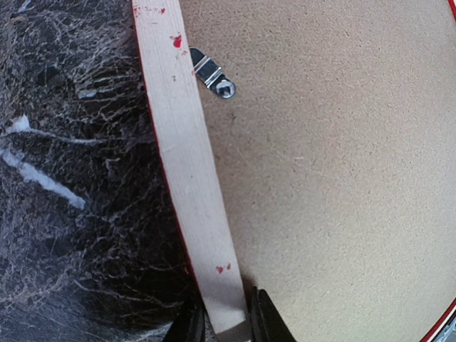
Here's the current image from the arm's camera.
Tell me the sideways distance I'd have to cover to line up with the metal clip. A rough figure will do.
7 millimetres left

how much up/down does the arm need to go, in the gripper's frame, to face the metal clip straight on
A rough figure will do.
86 millimetres up

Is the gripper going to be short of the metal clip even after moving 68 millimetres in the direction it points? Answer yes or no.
No

